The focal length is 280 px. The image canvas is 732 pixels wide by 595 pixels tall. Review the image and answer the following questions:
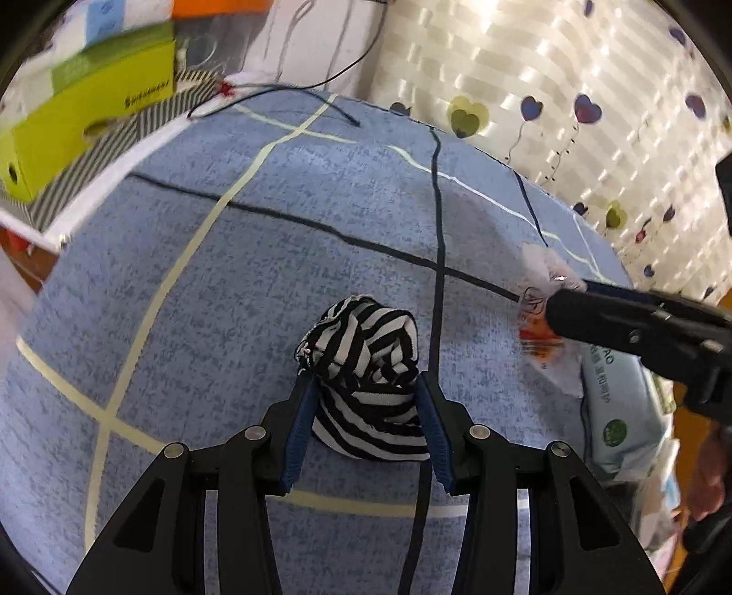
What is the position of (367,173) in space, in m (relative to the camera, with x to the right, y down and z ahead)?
(0.004, -0.121, 0.236)

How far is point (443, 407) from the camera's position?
0.091 m

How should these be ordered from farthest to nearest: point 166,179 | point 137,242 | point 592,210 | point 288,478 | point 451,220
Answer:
point 592,210
point 451,220
point 166,179
point 137,242
point 288,478

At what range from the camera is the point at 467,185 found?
29.5cm

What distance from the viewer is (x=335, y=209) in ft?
0.651

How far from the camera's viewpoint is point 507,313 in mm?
201

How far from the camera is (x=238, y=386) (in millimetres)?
120

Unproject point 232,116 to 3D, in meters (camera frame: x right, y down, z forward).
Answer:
(-0.146, -0.212, 0.235)

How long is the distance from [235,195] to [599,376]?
333 mm

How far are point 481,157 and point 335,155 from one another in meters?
0.263

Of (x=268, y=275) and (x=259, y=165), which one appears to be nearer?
(x=268, y=275)

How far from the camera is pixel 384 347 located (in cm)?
12.4

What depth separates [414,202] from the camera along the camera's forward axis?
0.769ft

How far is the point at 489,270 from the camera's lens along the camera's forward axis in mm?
219

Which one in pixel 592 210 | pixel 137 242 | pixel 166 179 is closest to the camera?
pixel 137 242

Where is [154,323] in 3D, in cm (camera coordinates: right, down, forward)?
(-11.0, 0.9, 11.9)

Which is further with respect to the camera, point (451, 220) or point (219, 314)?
point (451, 220)

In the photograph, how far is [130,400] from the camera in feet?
0.314

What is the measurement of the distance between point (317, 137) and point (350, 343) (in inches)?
9.32

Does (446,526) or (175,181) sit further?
(175,181)

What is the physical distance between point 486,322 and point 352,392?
4.85 inches

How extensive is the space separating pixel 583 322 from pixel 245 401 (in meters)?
0.147

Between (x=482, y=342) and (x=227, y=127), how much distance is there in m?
0.306
